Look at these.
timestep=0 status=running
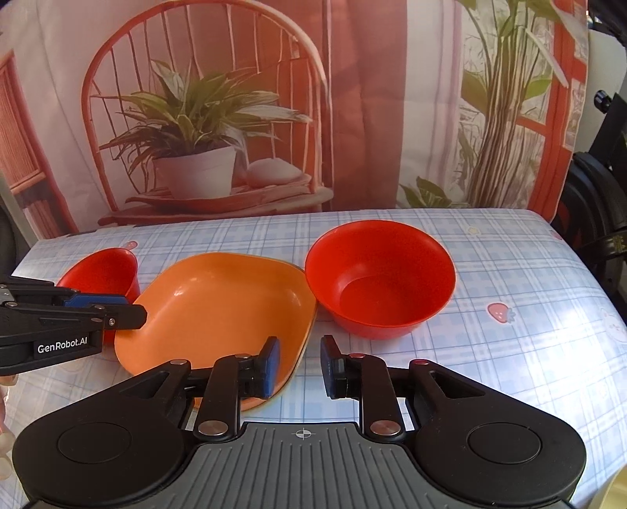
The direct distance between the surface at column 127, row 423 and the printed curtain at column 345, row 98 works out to 44.0 cm.
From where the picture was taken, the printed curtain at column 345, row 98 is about 36.8 cm away.
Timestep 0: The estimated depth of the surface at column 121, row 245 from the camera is 36.9 cm.
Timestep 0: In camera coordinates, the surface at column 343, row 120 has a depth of 39.5 cm.
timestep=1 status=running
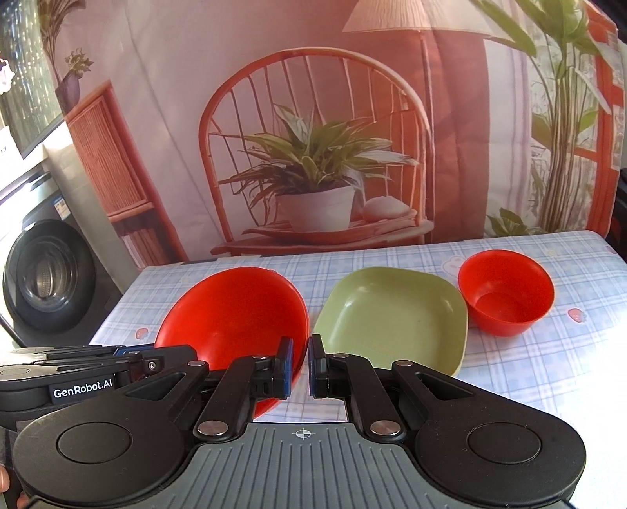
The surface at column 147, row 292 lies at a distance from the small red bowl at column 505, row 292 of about 59.2 cm.
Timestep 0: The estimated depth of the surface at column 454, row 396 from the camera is 7.0 cm.
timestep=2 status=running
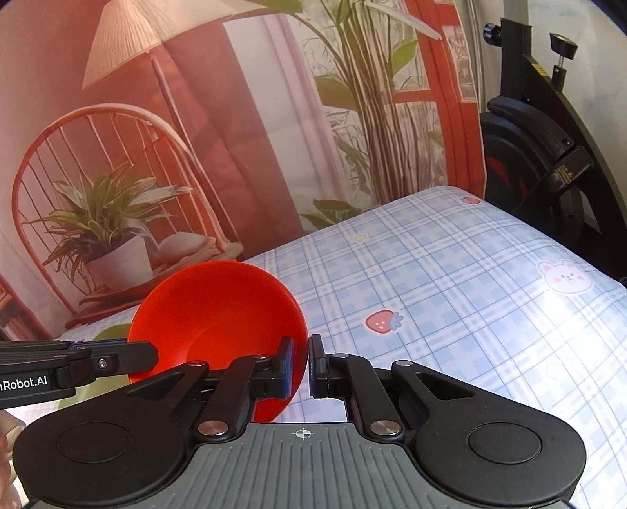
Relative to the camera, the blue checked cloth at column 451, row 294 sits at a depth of 23.3 cm.
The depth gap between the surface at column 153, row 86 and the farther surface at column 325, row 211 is 18.4 cm.
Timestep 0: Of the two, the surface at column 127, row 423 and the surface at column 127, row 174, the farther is the surface at column 127, row 174.
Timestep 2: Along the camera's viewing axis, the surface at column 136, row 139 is 35.8 cm out.
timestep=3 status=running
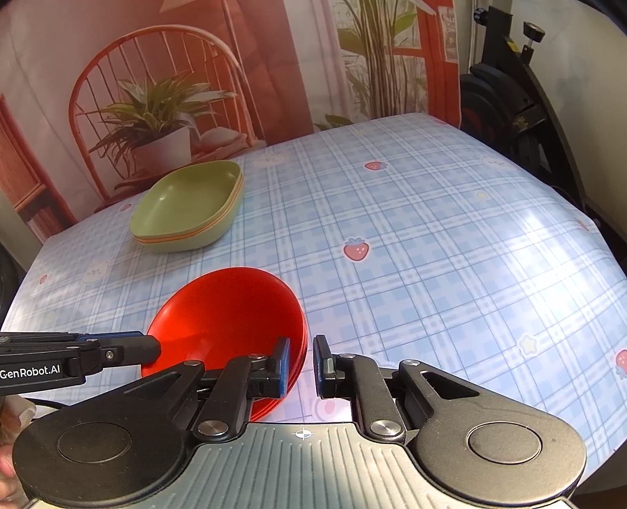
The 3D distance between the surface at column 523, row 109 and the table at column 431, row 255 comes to 57.4 cm.
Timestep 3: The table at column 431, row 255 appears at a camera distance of 26.0 cm.
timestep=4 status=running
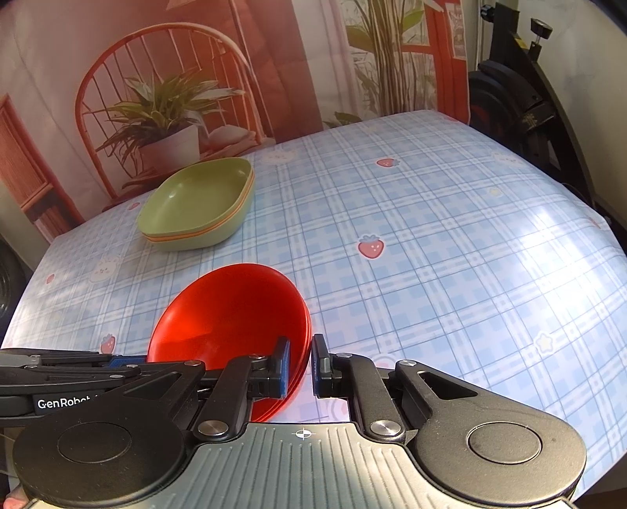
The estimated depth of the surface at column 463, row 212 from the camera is 27.7 cm.
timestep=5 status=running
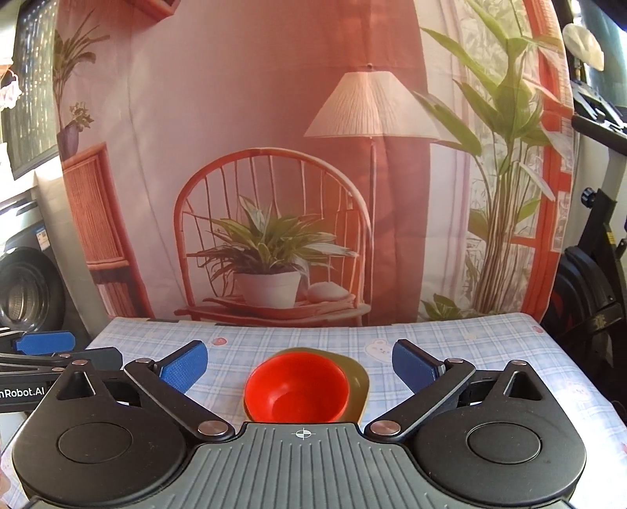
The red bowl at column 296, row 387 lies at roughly 36.3 cm from the camera.
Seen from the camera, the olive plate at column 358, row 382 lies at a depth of 36.9 cm.
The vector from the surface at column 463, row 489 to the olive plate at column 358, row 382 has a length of 35.4 cm.
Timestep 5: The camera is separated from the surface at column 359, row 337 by 50.6 cm.
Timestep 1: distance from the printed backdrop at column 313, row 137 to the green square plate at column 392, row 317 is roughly 31.9 cm
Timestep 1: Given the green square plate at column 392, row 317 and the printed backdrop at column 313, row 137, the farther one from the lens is the printed backdrop.
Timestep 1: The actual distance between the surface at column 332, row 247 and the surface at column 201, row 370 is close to 51.4 cm.
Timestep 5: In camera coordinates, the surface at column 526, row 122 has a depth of 40.1 cm.
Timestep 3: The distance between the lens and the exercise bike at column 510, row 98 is 47.9 cm.
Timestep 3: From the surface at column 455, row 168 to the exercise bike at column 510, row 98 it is 43.5 cm.
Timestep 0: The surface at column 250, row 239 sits 34.6 cm from the camera.
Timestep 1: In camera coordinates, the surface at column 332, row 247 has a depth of 58.3 cm.
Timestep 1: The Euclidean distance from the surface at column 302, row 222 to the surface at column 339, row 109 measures 22.9 cm.
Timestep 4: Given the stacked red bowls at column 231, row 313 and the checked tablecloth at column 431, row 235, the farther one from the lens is the checked tablecloth.
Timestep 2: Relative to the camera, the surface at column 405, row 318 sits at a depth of 23.3 cm.
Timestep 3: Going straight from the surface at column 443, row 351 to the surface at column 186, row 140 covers 62.1 cm.
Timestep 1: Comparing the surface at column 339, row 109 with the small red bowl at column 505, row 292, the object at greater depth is the surface at column 339, row 109.
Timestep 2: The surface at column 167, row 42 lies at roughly 28.2 cm from the camera.
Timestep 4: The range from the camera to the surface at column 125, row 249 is 39.3 cm.
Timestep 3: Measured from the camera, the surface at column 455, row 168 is 34.2 cm away.
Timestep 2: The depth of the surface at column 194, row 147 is 39.2 cm.
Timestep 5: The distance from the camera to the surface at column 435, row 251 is 56.7 cm.
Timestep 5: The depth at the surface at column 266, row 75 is 43.2 cm.
